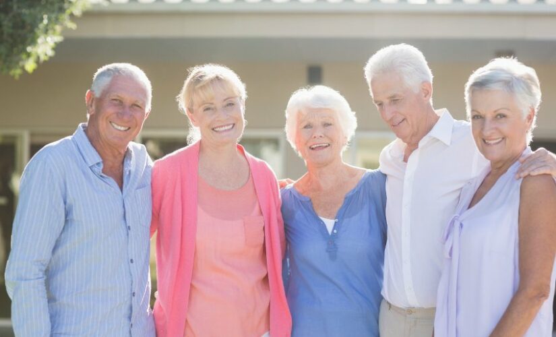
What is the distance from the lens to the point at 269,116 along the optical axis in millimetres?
7500

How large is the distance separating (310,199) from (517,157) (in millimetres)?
1238

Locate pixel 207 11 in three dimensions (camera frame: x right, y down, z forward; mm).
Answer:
(-635, -1405, 6117)

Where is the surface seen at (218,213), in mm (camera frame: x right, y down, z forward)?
(-290, 222, 3336)

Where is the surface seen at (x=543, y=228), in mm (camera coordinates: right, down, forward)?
(950, 213, 2439)

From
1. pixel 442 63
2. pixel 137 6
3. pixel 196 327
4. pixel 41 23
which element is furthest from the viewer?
pixel 442 63

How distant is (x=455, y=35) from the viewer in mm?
6109

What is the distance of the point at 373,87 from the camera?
3305 millimetres

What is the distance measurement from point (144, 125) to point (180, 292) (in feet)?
14.9

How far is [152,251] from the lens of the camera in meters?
7.44

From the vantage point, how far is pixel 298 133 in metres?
3.70

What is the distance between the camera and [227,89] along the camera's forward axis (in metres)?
3.37

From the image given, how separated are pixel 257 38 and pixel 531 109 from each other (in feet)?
12.8

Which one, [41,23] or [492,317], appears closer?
[492,317]

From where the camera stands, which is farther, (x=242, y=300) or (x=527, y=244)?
(x=242, y=300)

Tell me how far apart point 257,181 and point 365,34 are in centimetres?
303

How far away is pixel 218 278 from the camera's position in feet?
10.7

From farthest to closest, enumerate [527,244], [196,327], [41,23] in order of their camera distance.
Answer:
[41,23], [196,327], [527,244]

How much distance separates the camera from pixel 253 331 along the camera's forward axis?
331 centimetres

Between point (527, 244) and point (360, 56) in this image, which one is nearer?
point (527, 244)

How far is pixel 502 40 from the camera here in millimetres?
6215

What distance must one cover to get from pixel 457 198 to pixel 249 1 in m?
3.56

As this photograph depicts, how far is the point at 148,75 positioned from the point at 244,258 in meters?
4.67
